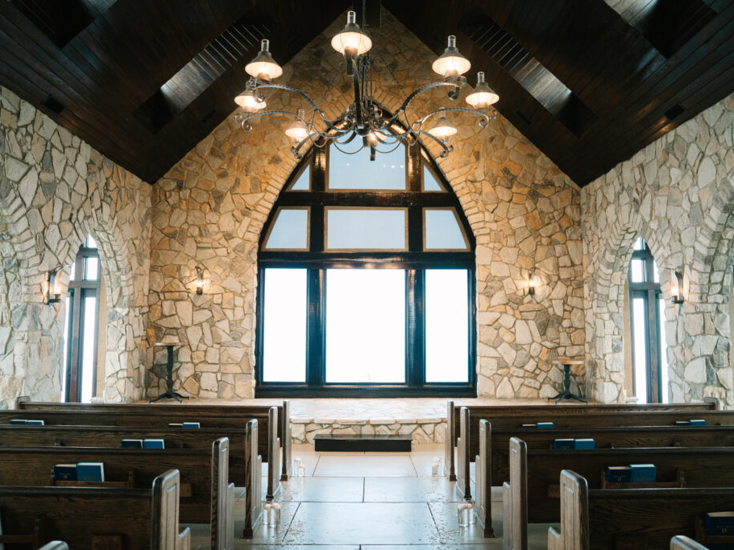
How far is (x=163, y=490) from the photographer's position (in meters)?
2.11

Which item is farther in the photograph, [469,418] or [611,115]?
[611,115]

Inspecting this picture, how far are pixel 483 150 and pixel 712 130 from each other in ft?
11.1

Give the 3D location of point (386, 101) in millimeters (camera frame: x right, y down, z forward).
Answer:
(284, -2540, 8349)

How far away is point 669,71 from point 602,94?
0.99m

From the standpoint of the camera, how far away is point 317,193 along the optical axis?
8601 mm

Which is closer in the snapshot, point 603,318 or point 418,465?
point 418,465

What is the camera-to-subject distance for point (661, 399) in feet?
29.8

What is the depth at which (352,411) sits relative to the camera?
23.2 ft

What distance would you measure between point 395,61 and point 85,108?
4375 mm

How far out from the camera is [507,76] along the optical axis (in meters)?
7.14

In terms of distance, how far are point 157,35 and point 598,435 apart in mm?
5288

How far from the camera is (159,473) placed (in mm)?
2869

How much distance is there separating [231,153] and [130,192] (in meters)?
1.50

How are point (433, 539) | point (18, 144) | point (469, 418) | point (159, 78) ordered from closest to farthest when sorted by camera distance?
point (433, 539) < point (469, 418) < point (18, 144) < point (159, 78)

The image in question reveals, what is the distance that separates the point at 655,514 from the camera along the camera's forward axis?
2156mm

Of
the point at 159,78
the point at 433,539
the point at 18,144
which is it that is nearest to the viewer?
the point at 433,539

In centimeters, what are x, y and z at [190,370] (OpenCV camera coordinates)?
(-246, 133, 798)

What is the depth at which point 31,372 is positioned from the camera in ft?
17.7

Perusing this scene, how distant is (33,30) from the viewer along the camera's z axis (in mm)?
4509

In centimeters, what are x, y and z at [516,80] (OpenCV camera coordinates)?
(182, -236, 691)

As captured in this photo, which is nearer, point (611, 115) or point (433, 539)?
point (433, 539)

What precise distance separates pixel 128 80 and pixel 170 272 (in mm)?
3002
